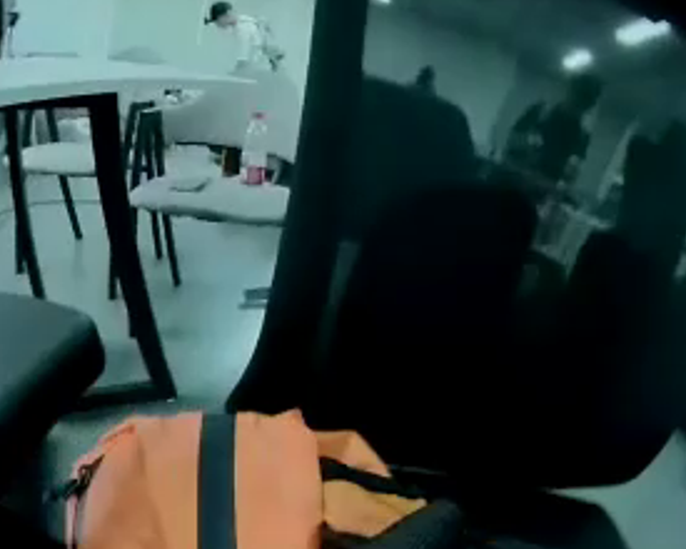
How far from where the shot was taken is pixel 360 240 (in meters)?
0.290

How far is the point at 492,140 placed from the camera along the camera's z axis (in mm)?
270

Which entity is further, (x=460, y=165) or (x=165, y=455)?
(x=460, y=165)

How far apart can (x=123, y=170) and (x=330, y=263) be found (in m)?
0.580

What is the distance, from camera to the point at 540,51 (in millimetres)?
254

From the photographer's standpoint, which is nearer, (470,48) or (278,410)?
(470,48)

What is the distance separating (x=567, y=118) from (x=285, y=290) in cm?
25.9

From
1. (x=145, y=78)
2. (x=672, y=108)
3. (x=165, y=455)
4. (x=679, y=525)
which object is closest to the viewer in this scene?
(x=165, y=455)

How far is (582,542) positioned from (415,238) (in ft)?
1.299

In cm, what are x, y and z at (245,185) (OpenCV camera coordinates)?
(-26.9, -24.3, 107.7)

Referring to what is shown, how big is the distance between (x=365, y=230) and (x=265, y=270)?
1415 millimetres

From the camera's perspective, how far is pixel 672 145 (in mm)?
248

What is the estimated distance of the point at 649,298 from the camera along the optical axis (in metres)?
0.273

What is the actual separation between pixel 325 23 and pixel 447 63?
0.304ft

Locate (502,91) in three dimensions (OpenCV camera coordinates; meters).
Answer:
(0.113, -0.145, 0.263)

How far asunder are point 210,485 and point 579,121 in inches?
13.61

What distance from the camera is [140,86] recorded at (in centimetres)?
46.8

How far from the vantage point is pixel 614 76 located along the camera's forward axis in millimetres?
248

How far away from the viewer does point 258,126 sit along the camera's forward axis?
3.415ft

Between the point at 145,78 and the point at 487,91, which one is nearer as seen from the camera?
the point at 487,91

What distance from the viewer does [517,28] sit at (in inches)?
9.96

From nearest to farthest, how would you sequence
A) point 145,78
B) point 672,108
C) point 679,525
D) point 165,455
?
1. point 165,455
2. point 672,108
3. point 145,78
4. point 679,525

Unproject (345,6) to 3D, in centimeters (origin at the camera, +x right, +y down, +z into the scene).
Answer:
(-0.8, -19.7, 26.2)
